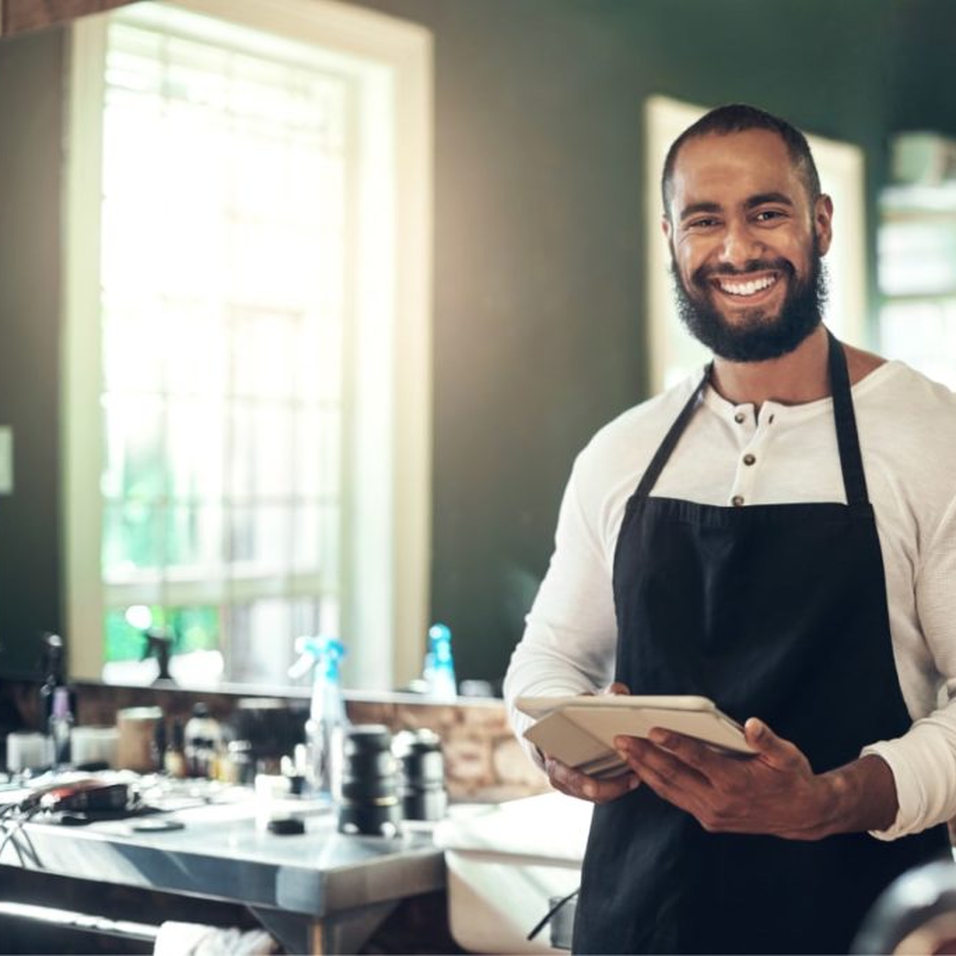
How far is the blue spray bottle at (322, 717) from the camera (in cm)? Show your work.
Edges: (322, 635), (332, 799)
True span: about 30.7 cm
Apparent span = sqrt((332 - 322)^2 + (799 - 635)^2) = 164 px
Focal length: about 1630 px
Distance = focal length * true span / apparent span = 1630 * 30.7 / 164 = 305.1 cm
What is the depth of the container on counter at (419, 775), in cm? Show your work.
Edges: (414, 729), (431, 822)
True span: about 16.3 cm
Apparent span = sqrt((431 - 414)^2 + (822 - 729)^2) = 95 px
Distance = focal length * true span / apparent span = 1630 * 16.3 / 95 = 279.7 cm
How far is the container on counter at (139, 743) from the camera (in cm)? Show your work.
Edges: (139, 706), (139, 773)
True span: about 13.6 cm
Apparent span = 773 - 706 = 67 px
Distance = focal length * true span / apparent span = 1630 * 13.6 / 67 = 330.9 cm
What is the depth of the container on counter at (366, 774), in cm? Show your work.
Edges: (374, 724), (369, 836)
True span: about 18.4 cm
Apparent span = sqrt((374 - 369)^2 + (836 - 724)^2) = 112 px
Distance = focal length * true span / apparent span = 1630 * 18.4 / 112 = 267.8 cm
